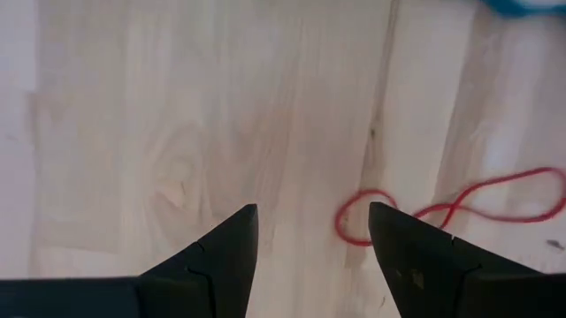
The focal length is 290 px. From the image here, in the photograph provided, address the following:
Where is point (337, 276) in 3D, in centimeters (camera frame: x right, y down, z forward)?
(3.3, 7.4, 18.4)

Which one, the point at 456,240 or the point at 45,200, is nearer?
the point at 456,240

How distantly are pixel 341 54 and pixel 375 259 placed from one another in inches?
5.04

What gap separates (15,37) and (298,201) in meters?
0.179

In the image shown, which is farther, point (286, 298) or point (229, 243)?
point (286, 298)

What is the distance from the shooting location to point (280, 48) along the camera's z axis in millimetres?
160

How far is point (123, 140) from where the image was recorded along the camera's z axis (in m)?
0.164

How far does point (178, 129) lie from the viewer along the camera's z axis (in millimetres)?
164

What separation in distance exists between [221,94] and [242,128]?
2.3 cm

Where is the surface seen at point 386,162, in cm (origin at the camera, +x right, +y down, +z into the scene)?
(6.1, 0.0, 17.4)

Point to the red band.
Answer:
(451, 208)

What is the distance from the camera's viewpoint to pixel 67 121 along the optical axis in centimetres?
16.1

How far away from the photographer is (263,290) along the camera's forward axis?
0.600ft

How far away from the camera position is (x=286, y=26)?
0.158m

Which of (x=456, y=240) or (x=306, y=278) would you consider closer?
(x=456, y=240)

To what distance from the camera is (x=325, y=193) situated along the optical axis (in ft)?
0.575

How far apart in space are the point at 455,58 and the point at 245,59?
4.79 inches

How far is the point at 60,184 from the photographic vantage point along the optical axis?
0.544 ft
